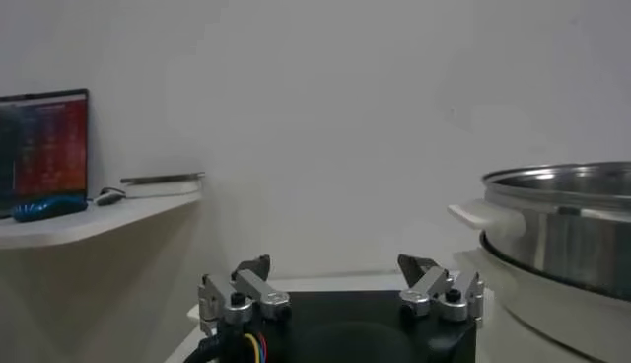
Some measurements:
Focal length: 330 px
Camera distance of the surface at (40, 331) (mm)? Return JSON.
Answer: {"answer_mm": 810}
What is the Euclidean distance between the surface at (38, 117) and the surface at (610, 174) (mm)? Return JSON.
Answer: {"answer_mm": 1055}
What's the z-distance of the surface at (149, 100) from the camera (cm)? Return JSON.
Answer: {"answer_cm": 70.2}
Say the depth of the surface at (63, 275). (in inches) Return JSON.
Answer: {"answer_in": 30.7}
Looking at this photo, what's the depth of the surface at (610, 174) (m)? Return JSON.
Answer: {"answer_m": 0.420}
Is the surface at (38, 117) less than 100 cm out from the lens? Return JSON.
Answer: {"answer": true}
